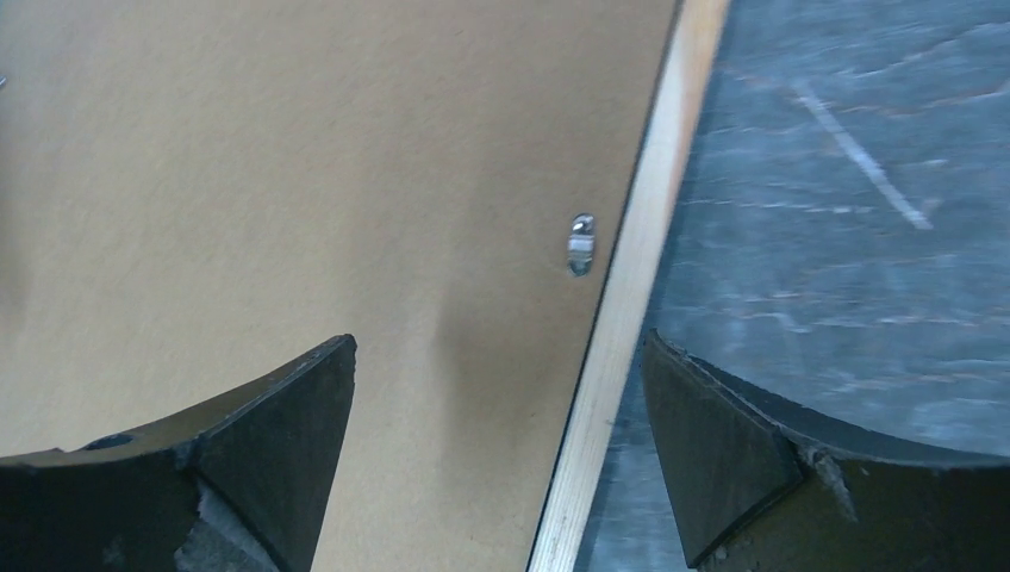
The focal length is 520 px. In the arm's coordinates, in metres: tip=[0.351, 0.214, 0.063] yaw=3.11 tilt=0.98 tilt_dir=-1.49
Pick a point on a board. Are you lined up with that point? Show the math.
Board: at (299, 172)
Where the gripper would land if lowered vertically: (517, 342)
Error right in the image: about -0.091 m
Error up in the image: about 0.070 m
Image right, in the arm's axes = (cos(yaw), sin(yaw)) = (cos(3.11), sin(3.11)) = (-1.000, 0.032)
Image up, in the arm's axes = (-sin(yaw), cos(yaw)) = (-0.032, -1.000)
Move = error right * image right + error up * image up = -0.091 * (-1.000, 0.032) + 0.070 * (-0.032, -1.000) = (0.089, -0.073) m
Goal = tip + move = (0.351, 0.214) + (0.089, -0.073) = (0.440, 0.141) m
Length of the move = sqrt(0.089^2 + (-0.073)^2) = 0.115 m
Lined up (within 0.02 m)? 0.115 >= 0.02, so no
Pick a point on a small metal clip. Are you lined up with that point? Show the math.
Small metal clip: at (584, 225)
Where the gripper would land if lowered vertically: (517, 342)
Error right in the image: about 0.026 m
Error up in the image: about 0.044 m
Image right, in the arm's axes = (cos(yaw), sin(yaw)) = (cos(3.11), sin(3.11)) = (-1.000, 0.032)
Image up, in the arm's axes = (-sin(yaw), cos(yaw)) = (-0.032, -1.000)
Move = error right * image right + error up * image up = 0.026 * (-1.000, 0.032) + 0.044 * (-0.032, -1.000) = (-0.027, -0.043) m
Goal = tip + move = (0.351, 0.214) + (-0.027, -0.043) = (0.324, 0.171) m
Length of the move = sqrt((-0.027)^2 + (-0.043)^2) = 0.051 m
Lined up (within 0.02 m)? 0.051 >= 0.02, so no
